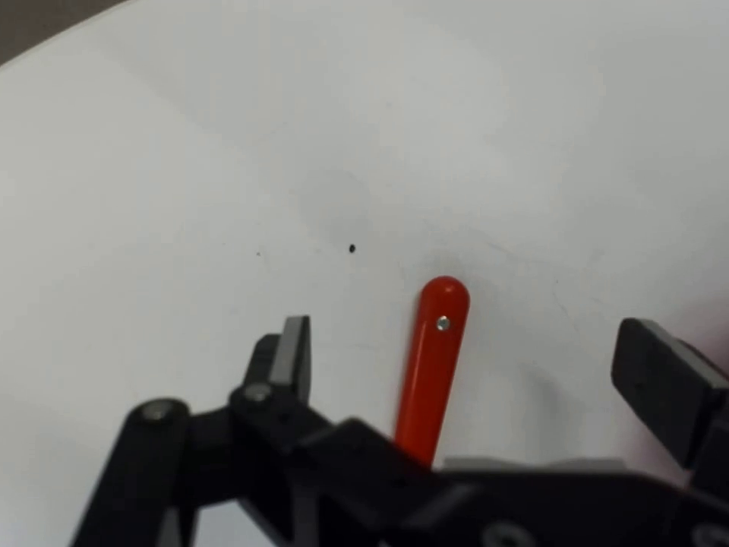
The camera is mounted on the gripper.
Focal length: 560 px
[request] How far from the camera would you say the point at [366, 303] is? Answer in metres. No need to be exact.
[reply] Close to 0.21m.
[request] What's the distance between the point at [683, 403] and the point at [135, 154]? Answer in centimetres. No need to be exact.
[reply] They're about 20cm apart.
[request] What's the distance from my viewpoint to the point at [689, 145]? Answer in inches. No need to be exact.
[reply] I'd say 8in.
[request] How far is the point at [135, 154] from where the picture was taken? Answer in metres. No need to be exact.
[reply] Depth: 0.21m.
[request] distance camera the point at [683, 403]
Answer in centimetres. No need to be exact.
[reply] 13cm.
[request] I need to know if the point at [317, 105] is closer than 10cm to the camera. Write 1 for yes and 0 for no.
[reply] 0
